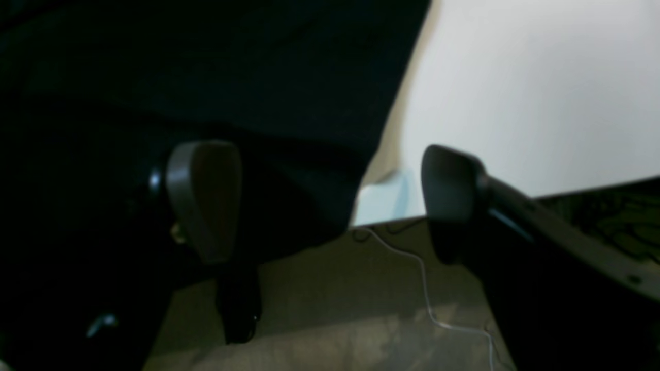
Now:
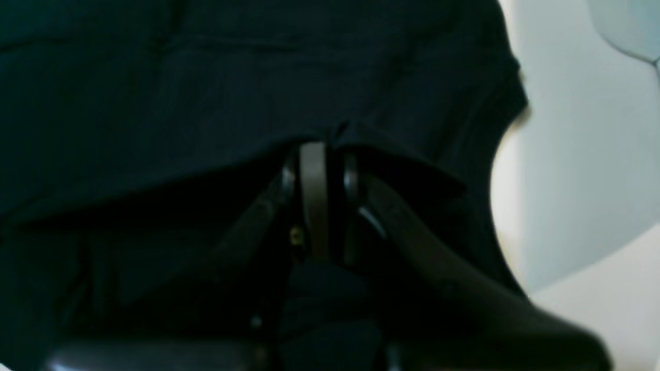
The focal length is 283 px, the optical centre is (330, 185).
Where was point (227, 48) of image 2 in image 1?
out of view
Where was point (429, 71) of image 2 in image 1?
out of view
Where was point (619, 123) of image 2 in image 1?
out of view
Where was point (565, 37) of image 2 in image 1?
out of view
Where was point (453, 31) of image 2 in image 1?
out of view
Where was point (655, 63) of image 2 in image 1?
out of view
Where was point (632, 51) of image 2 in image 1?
out of view
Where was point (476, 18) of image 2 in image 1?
out of view
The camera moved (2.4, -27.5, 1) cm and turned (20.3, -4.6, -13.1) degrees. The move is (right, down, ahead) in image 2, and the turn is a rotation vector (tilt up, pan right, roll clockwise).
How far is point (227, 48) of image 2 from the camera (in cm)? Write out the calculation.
Match in image 1: out of view, so can't triangulate
Depth by eye: about 19.3 cm
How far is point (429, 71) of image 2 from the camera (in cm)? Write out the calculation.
Match in image 1: out of view, so can't triangulate
Depth by eye: about 19.0 cm
